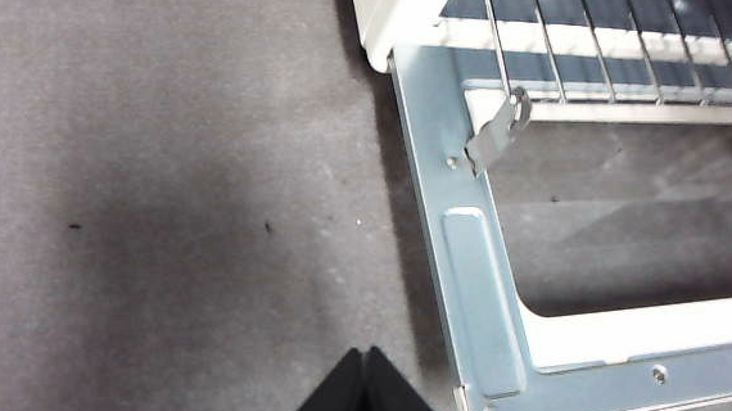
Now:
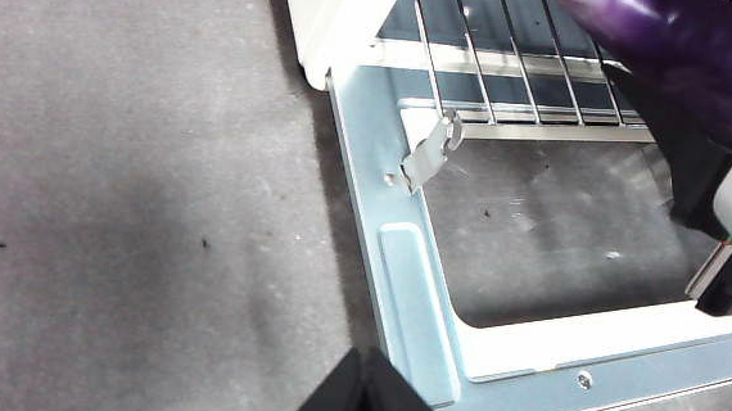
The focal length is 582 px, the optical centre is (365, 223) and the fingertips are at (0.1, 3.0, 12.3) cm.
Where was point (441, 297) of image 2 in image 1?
[506, 285]
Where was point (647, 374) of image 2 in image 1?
[726, 370]
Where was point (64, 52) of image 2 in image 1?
[134, 39]
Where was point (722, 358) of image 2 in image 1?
out of view
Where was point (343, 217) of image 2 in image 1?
[405, 202]
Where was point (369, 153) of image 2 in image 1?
[431, 135]
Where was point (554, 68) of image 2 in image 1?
[630, 46]
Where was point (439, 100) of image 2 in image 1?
[506, 80]
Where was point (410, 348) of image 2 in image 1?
[473, 336]
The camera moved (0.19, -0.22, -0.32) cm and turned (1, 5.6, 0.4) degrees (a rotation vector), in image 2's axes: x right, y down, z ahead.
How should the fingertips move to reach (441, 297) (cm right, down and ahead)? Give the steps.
Match in image 1: (506, 285)
Lens distortion: small
Corrected for the turn = (506, 285) rotated by (-1, -5.6, -0.4) degrees = (448, 293)
Disparity in x = 448 - 441 = 7 px, too small to triangulate
Depth ≈ 23.1 cm
Right of the camera = (x - centre x) · depth / focal length = (441 - 365) · 23.1 / 582 = 3.0 cm
Down from the camera = (y - centre y) · depth / focal length = (297 - 223) · 23.1 / 582 = 2.9 cm
From the fingertips = (right, down, depth) - fingertips = (3.0, 2.9, 23.1) - (0.1, 3.0, 12.3) = (2.9, -0.1, 10.8) cm
Would closing now pinch that exact spot? no
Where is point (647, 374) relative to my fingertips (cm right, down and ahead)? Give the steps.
Match in image 1: (726, 370)
Lens distortion: small
Corrected for the turn = (726, 370) rotated by (-1, -5.6, -0.4) degrees = (654, 371)
Disparity in x = 654 - 647 = 7 px, too small to triangulate
Depth ≈ 25.3 cm
Right of the camera = (x - centre x) · depth / focal length = (647 - 365) · 25.3 / 582 = 12.3 cm
Down from the camera = (y - centre y) · depth / focal length = (374 - 223) · 25.3 / 582 = 6.6 cm
From the fingertips = (right, down, depth) - fingertips = (12.3, 6.6, 25.3) - (0.1, 3.0, 12.3) = (12.2, 3.6, 13.0) cm
Would closing now pinch that exact spot? no
